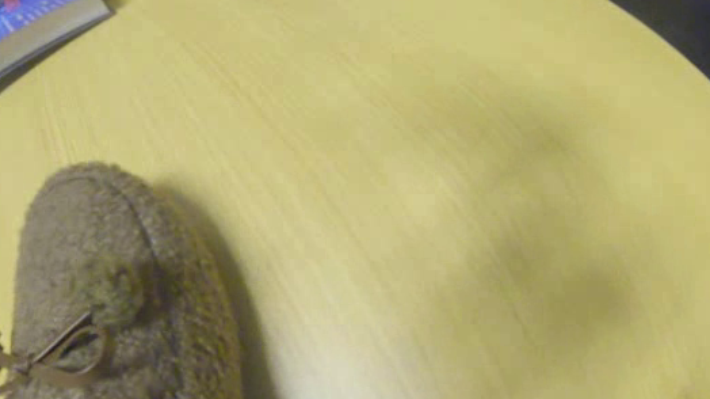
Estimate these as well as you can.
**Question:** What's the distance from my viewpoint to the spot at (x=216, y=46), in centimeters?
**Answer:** About 27.2 centimeters from the camera.

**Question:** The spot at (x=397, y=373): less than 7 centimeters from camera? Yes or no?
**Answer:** No

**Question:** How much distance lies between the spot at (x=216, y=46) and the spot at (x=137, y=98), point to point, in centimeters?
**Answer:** roughly 6.4 centimeters

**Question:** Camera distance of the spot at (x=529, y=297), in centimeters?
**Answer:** It's about 18.1 centimeters away.

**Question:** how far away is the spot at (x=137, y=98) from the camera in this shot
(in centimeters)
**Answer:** Roughly 25.7 centimeters from the viewpoint.

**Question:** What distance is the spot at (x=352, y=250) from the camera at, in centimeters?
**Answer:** That's 19.5 centimeters.

